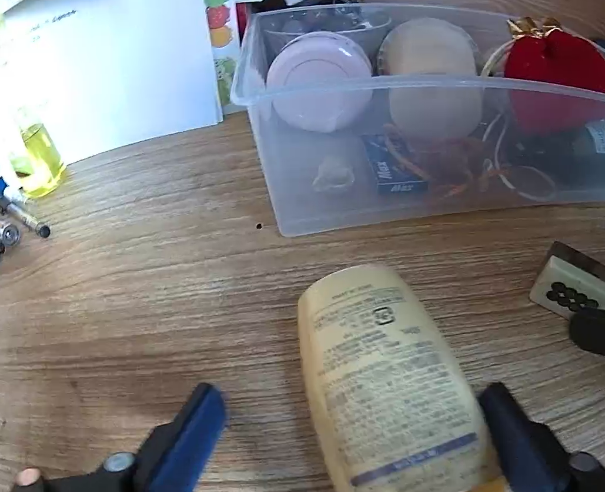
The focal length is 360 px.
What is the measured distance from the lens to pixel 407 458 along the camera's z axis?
74 mm

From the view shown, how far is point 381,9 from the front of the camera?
0.713ft

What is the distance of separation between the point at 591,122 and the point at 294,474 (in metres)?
0.19

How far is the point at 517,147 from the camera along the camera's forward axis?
0.13m

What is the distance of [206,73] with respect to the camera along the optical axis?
0.23 metres

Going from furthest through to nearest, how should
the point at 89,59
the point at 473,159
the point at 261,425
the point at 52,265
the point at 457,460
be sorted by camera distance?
the point at 89,59 > the point at 52,265 > the point at 473,159 > the point at 261,425 > the point at 457,460

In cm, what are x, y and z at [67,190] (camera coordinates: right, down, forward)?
(-17.9, -4.7, 23.0)

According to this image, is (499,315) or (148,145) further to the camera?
(148,145)

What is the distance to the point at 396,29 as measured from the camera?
20.0 centimetres

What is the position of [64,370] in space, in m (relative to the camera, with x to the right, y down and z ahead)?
(-0.111, 0.051, 0.132)

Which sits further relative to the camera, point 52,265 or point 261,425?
point 52,265

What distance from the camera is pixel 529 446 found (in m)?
0.06

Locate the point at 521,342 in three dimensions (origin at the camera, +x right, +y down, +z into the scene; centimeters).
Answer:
(8.5, 3.6, 11.8)

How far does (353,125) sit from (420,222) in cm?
6.5

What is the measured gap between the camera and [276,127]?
0.12 metres

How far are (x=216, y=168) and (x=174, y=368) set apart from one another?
12.6 cm

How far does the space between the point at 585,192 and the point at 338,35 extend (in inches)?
6.60

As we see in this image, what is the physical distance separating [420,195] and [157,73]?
0.20 metres

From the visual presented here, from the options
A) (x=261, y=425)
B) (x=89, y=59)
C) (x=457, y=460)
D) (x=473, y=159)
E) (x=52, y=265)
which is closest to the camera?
(x=457, y=460)

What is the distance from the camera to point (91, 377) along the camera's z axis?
0.422 feet

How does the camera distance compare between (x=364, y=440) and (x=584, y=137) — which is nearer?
(x=364, y=440)

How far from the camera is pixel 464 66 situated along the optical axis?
171 mm

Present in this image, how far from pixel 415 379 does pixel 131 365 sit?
0.11 meters
